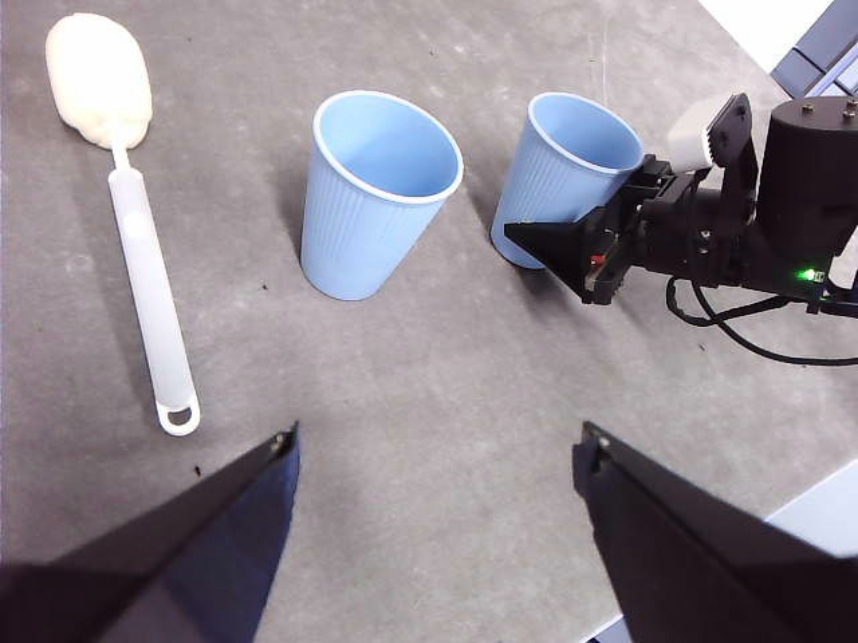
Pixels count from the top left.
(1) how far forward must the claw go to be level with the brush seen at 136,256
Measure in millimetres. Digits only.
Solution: 209
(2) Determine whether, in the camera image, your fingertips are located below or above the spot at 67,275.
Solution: below
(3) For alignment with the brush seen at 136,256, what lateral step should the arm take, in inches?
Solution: 6.5 to the left
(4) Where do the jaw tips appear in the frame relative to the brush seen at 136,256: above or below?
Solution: below
